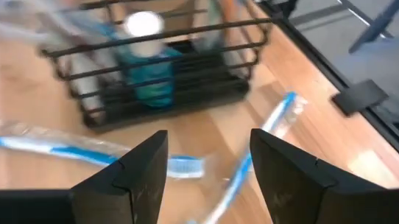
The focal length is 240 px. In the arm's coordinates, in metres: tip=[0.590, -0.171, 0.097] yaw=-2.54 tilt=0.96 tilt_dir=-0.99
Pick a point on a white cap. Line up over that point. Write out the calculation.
White cap: pixel (146, 55)
Going straight down, the gripper lands at: (200, 189)
Error right in the image: about -0.039 m
Error up in the image: about 0.064 m
Image right, in the arm's axes = (cos(yaw), sin(yaw)) = (cos(-2.54), sin(-2.54)) = (-0.824, -0.566)
Image up, in the arm's axes = (-sin(yaw), cos(yaw)) = (0.566, -0.824)
Move = error right * image right + error up * image up = -0.039 * (-0.824, -0.566) + 0.064 * (0.566, -0.824) = (0.068, -0.031) m
Goal = tip + move = (0.590, -0.171) + (0.068, -0.031) = (0.658, -0.202) m
Distance to move = sqrt(0.068^2 + (-0.031)^2) = 0.075 m
Lined up to begin with (within 0.02 m)? 0.075 >= 0.02, so no
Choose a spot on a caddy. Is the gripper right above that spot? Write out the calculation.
Caddy: pixel (173, 91)
Going straight down, the gripper lands at: (200, 189)
Error right in the image: about -0.024 m
Error up in the image: about 0.078 m
Image right, in the arm's axes = (cos(yaw), sin(yaw)) = (cos(-2.54), sin(-2.54)) = (-0.824, -0.566)
Image up, in the arm's axes = (-sin(yaw), cos(yaw)) = (0.566, -0.824)
Move = error right * image right + error up * image up = -0.024 * (-0.824, -0.566) + 0.078 * (0.566, -0.824) = (0.064, -0.051) m
Goal = tip + move = (0.590, -0.171) + (0.064, -0.051) = (0.654, -0.222) m
Distance to move = sqrt(0.064^2 + (-0.051)^2) = 0.082 m
Lined up (within 0.02 m)? 0.082 >= 0.02, so no
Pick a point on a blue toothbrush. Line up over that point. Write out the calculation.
Blue toothbrush: pixel (85, 152)
Going straight down, the gripper lands at: (200, 189)
Error right in the image: about -0.097 m
Error up in the image: about 0.029 m
Image right, in the arm's axes = (cos(yaw), sin(yaw)) = (cos(-2.54), sin(-2.54)) = (-0.824, -0.566)
Image up, in the arm's axes = (-sin(yaw), cos(yaw)) = (0.566, -0.824)
Move = error right * image right + error up * image up = -0.097 * (-0.824, -0.566) + 0.029 * (0.566, -0.824) = (0.096, 0.031) m
Goal = tip + move = (0.590, -0.171) + (0.096, 0.031) = (0.686, -0.140) m
Distance to move = sqrt(0.096^2 + 0.031^2) = 0.101 m
Lined up to begin with (within 0.02 m)? 0.101 >= 0.02, so no
